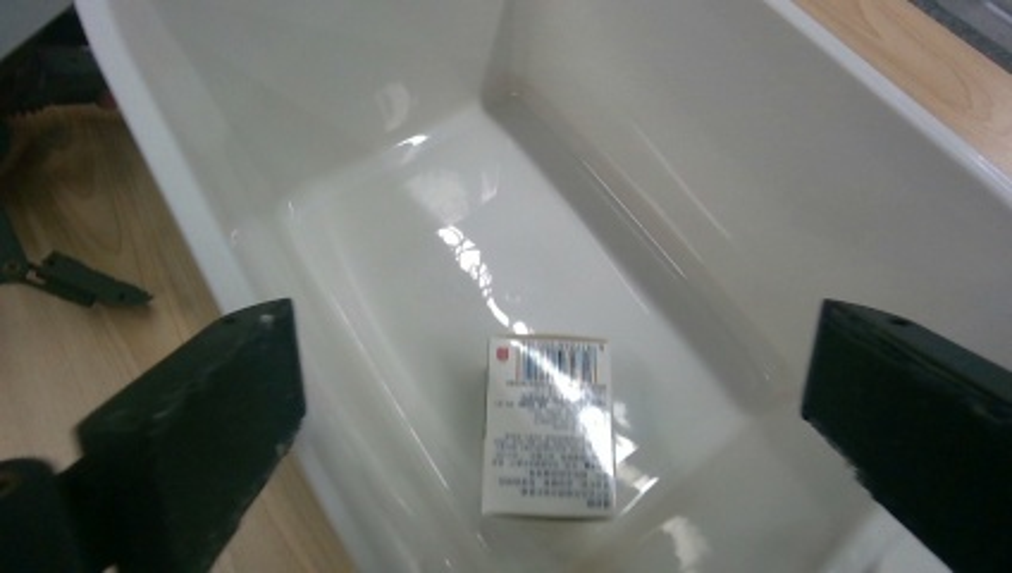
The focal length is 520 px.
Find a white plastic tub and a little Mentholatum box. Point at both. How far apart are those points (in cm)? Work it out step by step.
White plastic tub: at (633, 173), depth: about 26.8 cm
Little Mentholatum box: at (550, 445), depth: about 17.5 cm
Difference across the image: about 12.3 cm
Depth difference = 26.8 - 17.5 = 9.3 cm
Straight-line distance = sqrt(difference across the image^2 + depth difference^2) = sqrt(12.3^2 + 9.3^2) = 15.4 cm
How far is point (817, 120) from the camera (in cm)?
17.8
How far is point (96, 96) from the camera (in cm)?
23.4
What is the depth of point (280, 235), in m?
0.26
